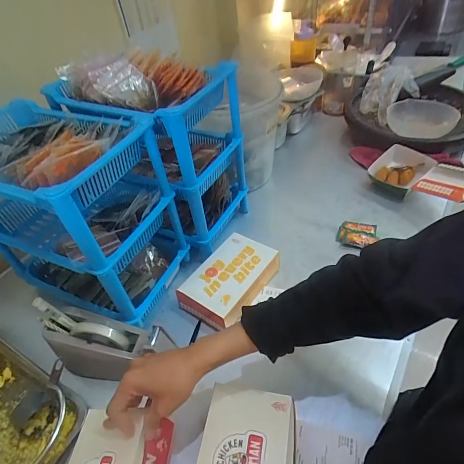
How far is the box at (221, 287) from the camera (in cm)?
64.5
